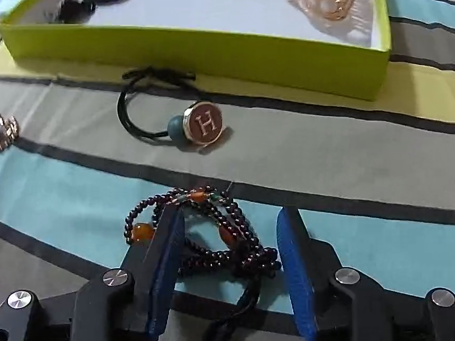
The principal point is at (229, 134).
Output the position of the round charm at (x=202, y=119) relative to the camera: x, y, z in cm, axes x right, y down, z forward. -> (-1.2, -0.7, 14.9)
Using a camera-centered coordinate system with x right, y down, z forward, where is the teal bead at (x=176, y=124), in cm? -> (-2.4, -0.5, 14.9)
